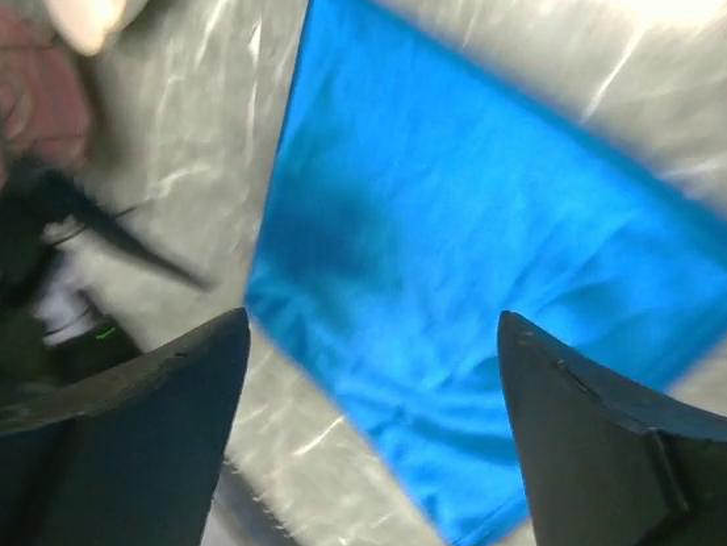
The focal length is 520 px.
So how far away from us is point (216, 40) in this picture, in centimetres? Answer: roughly 35.1 centimetres
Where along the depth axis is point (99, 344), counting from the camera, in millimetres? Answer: roughly 661 millimetres
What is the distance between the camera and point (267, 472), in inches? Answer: roughly 19.7 inches
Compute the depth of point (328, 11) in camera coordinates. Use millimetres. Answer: roughly 272 millimetres
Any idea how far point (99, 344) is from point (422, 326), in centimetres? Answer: roughly 52.1 centimetres
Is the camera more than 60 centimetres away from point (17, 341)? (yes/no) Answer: no
